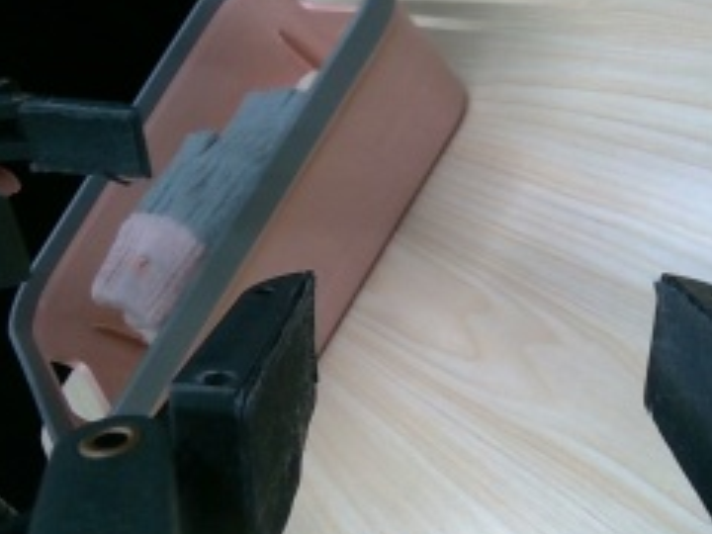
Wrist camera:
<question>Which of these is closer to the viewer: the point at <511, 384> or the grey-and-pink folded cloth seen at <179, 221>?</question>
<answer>The point at <511, 384></answer>
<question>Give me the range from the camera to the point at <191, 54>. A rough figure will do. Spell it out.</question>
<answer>Four hundred thirty-four millimetres</answer>
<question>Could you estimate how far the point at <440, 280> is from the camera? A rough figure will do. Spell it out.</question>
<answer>Three hundred nine millimetres</answer>
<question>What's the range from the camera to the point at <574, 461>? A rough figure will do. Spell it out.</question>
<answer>Two hundred twenty-seven millimetres</answer>
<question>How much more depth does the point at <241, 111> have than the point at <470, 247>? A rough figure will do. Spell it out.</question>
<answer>Ninety-four millimetres</answer>
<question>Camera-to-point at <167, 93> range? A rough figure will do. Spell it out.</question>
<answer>Four hundred thirty-three millimetres</answer>
